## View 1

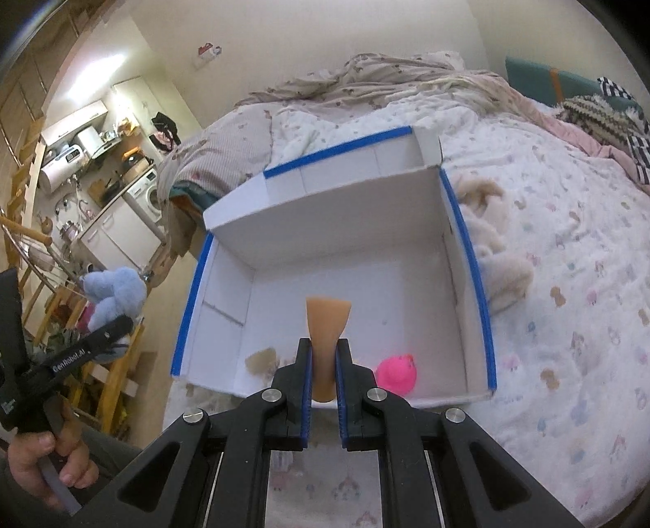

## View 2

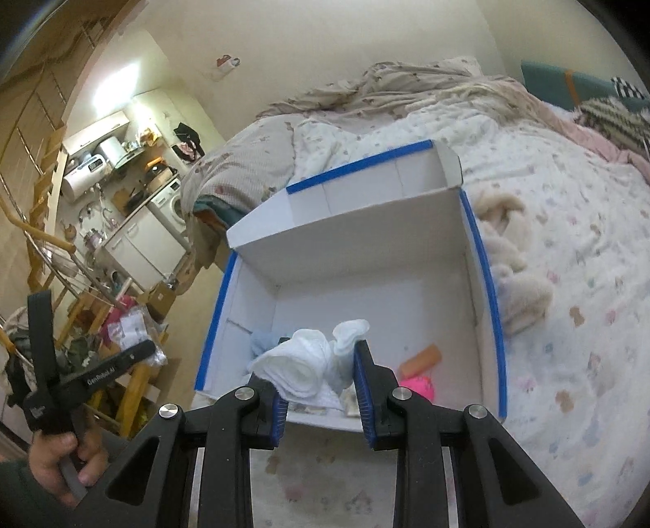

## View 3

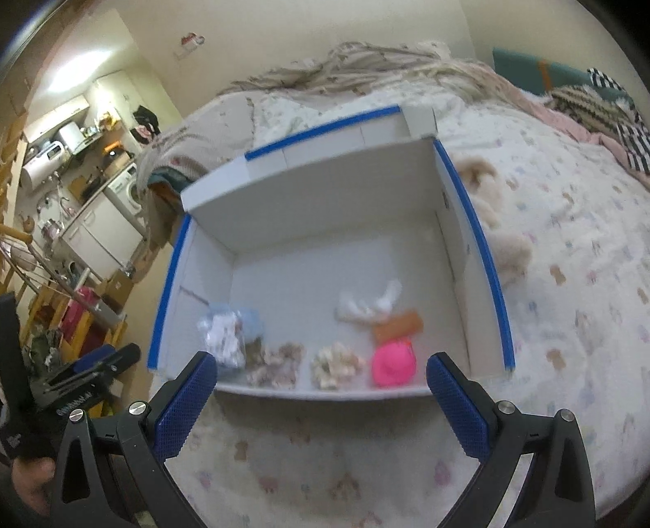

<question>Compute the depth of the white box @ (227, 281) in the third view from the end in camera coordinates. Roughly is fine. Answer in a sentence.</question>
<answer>The white box @ (227, 281) in the third view from the end lies at roughly 38 centimeters from the camera.</answer>
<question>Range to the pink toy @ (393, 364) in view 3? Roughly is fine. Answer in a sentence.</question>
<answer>The distance between the lens and the pink toy @ (393, 364) in view 3 is 22 centimeters.</answer>
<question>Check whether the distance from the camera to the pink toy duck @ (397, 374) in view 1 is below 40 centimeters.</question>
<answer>Yes.</answer>
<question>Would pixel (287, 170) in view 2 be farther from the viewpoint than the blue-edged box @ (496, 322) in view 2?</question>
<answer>Yes.</answer>
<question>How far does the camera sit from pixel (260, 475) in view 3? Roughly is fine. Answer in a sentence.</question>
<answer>The distance between the lens and pixel (260, 475) in view 3 is 20 centimeters.</answer>
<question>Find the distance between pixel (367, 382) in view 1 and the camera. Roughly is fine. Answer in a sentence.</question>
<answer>The distance between the lens and pixel (367, 382) in view 1 is 8 centimeters.</answer>
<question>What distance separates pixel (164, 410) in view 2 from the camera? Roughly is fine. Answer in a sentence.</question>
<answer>The distance between the lens and pixel (164, 410) in view 2 is 6 centimeters.</answer>
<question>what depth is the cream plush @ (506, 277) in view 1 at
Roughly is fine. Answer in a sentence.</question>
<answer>Measured from the camera, the cream plush @ (506, 277) in view 1 is 24 centimeters away.</answer>
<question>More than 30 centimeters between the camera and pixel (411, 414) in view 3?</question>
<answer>No.</answer>
